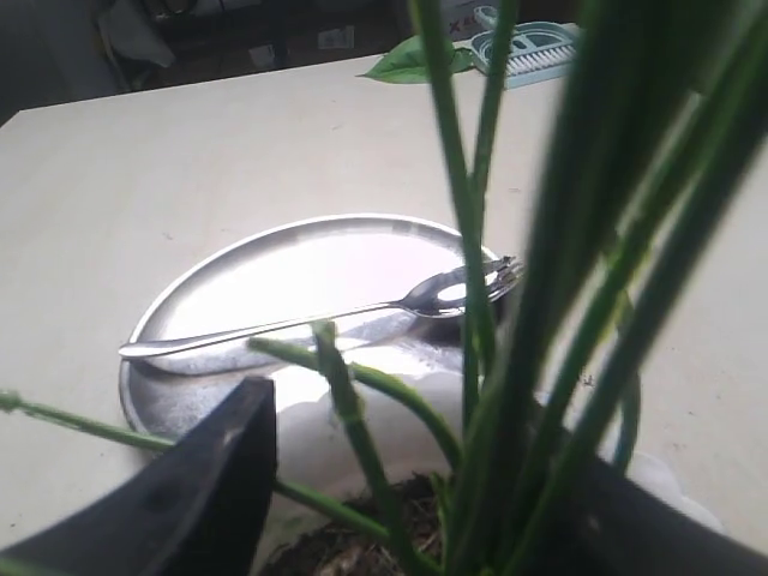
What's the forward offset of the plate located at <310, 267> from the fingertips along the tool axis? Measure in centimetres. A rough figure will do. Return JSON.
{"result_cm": 26}
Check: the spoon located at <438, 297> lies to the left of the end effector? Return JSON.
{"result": false}
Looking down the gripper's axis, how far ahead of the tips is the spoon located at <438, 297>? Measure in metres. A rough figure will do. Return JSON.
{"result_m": 0.20}
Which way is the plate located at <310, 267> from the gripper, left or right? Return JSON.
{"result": "left"}
